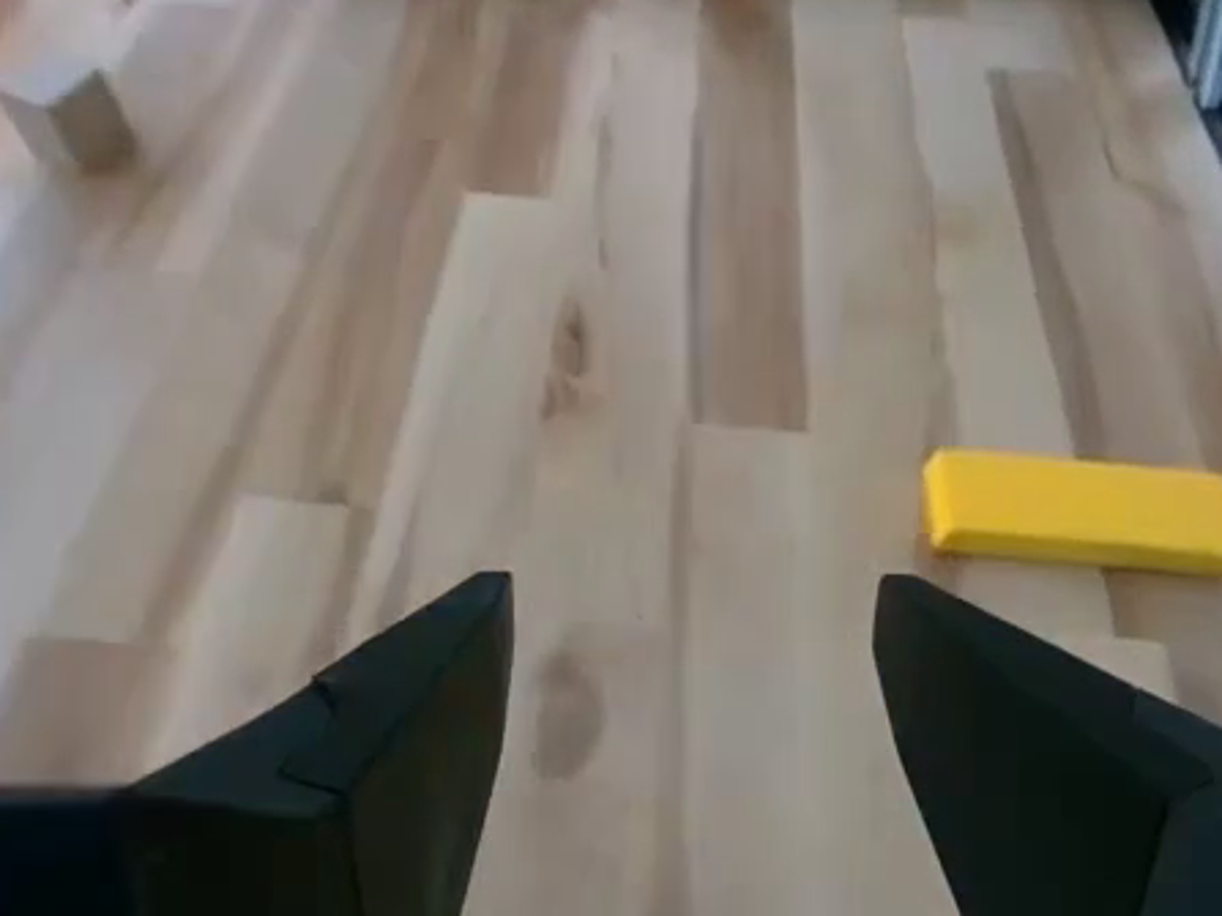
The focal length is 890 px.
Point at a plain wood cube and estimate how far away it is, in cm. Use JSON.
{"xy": [72, 116], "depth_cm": 33.3}
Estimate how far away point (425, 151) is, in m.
0.362
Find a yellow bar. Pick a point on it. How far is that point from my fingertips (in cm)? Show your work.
Where the fingertips would meet: pixel (711, 619), depth ≈ 11.0 cm
Yellow bar: pixel (1086, 512), depth ≈ 26.2 cm
Forward = object depth - fingertip depth = 26.2 - 11.0 = 15.2 cm
Right of the fingertips ≈ 12.6 cm
Down from the fingertips ≈ -0.5 cm
Distance = sqrt(forward^2 + right^2 + down^2) = sqrt(15.2^2 + 12.6^2 + (-0.5)^2) = 19.7 cm
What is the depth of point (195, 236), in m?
0.332
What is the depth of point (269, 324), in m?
0.310
